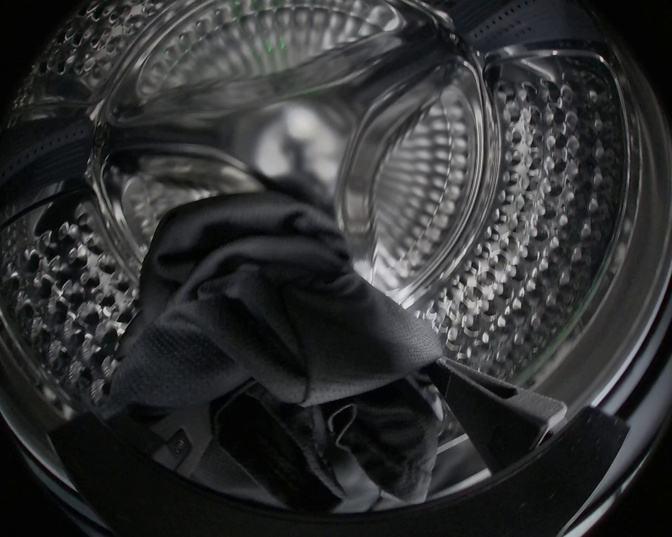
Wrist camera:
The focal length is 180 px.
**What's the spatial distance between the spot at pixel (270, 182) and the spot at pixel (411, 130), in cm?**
14.5 cm

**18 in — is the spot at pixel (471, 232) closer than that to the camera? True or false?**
true

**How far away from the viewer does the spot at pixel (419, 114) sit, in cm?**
13.3 cm

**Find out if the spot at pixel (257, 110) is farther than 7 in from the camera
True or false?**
false

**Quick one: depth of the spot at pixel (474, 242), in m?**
0.211 m

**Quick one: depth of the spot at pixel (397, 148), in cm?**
14.9 cm

